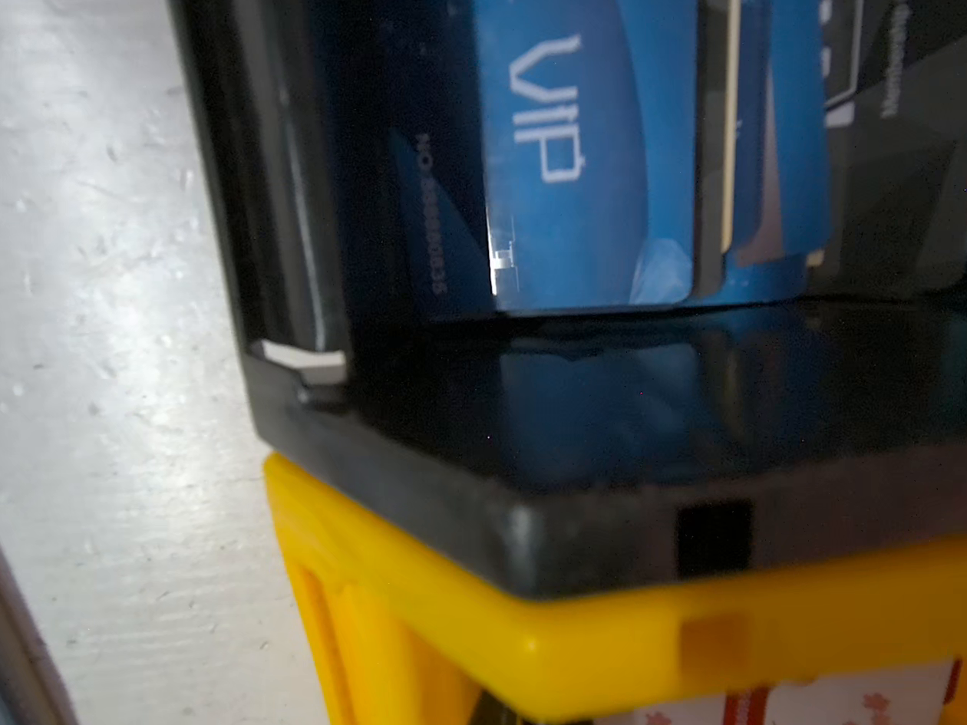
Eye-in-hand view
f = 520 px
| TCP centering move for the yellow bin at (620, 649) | 8 mm right, then 48 mm up. |
